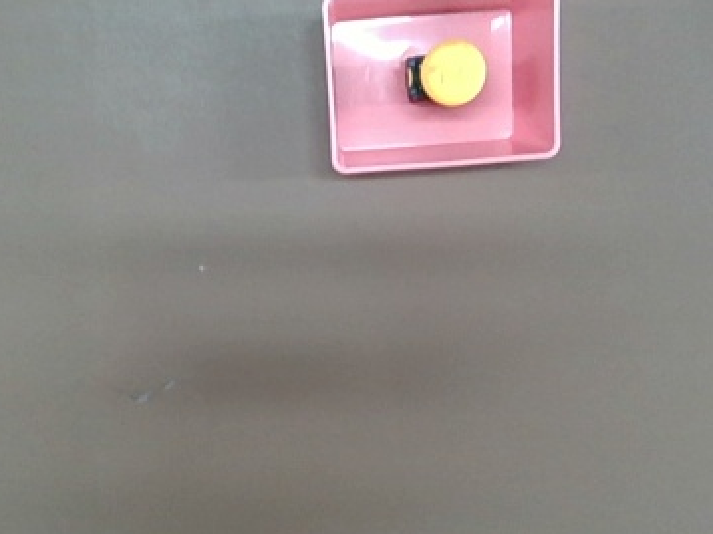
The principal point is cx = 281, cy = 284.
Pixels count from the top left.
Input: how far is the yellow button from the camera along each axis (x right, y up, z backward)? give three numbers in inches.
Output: (4.0, 5.0, -18.2)
